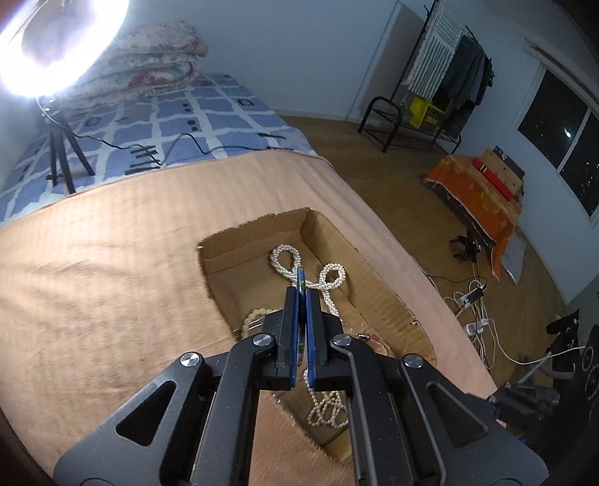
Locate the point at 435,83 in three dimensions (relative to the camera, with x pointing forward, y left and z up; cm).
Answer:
(138.8, -115.1, 130.0)

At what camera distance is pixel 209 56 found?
38.21 inches

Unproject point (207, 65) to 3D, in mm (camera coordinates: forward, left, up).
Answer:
(1014, 549, 1020)

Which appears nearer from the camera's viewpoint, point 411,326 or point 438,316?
point 411,326

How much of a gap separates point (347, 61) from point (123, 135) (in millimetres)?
1693

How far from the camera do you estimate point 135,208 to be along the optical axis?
0.970ft

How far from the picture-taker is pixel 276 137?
1.920 feet

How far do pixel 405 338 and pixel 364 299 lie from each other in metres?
0.075

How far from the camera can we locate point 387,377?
0.204 feet

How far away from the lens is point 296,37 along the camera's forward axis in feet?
3.630

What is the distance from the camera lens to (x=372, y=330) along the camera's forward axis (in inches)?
10.71

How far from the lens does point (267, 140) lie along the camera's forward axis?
0.561 m

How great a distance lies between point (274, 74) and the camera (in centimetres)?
129.2

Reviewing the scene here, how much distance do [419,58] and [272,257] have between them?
5.969 ft

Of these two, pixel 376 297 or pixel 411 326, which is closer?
pixel 411 326

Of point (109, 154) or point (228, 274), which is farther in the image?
point (109, 154)

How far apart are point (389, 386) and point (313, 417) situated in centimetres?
18.1

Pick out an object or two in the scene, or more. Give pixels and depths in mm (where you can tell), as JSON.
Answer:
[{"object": "thin dark bangle", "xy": [300, 277]}, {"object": "box", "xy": [376, 279], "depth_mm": 262}, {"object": "pearl necklace", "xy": [326, 280]}, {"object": "tan blanket", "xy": [112, 284], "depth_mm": 214}]
